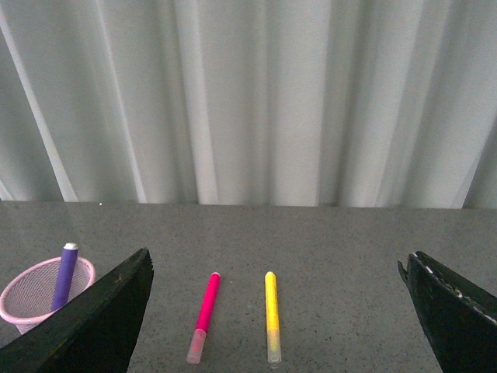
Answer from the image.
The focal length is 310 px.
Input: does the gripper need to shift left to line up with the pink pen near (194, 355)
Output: yes
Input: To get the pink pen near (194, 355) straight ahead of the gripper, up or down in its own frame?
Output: down
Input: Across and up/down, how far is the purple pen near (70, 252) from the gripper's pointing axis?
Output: 21.5 cm left, 17.0 cm down
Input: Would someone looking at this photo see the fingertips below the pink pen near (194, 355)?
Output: no
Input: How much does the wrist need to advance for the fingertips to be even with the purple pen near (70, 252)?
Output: 19.4 cm
